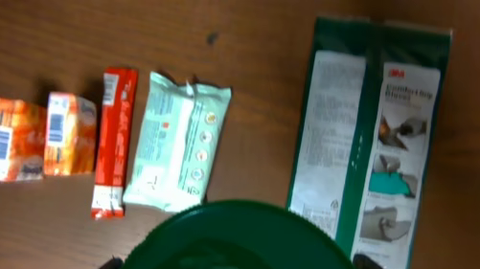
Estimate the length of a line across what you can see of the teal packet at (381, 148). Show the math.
Physical size ≈ 13.3 cm
Edge pixels: (299, 134), (427, 156)
Size in pixels = √((427 - 299)² + (156 - 134)²) = 130 px
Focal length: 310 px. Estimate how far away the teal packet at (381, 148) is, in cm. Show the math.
Distance = focal length · physical size / size in pixels = 310 · 13.3 / 130 = 31.7 cm
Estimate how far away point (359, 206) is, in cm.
31.2
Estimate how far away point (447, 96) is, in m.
0.325
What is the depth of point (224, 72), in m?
0.326
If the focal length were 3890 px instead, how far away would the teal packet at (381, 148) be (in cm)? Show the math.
Distance = focal length · physical size / size in pixels = 3890 · 13.3 / 130 = 398.0 cm
